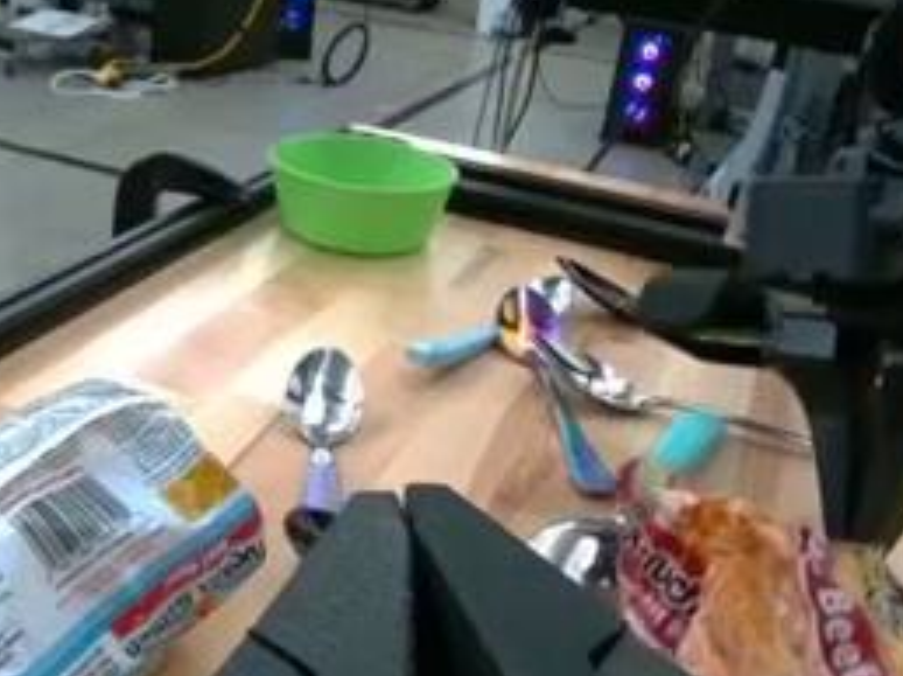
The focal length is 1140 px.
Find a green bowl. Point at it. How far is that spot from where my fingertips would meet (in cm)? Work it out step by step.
Where the fingertips would meet: pixel (395, 534), depth: about 11.0 cm
Green bowl: pixel (362, 187), depth: about 69.4 cm
Forward = object depth - fingertip depth = 69.4 - 11.0 = 58.4 cm
Right of the fingertips: about 3.4 cm
Down from the fingertips: about -11.0 cm
Total distance = sqrt(forward^2 + right^2 + down^2) = sqrt(58.4^2 + 3.4^2 + (-11.0)^2) = 59.5 cm
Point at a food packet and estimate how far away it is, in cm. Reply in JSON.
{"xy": [12, 576], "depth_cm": 30.0}
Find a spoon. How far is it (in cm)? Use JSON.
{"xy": [323, 380], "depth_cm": 50.5}
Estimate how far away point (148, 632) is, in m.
0.315
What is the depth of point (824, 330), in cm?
36.7
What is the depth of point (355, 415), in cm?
49.3
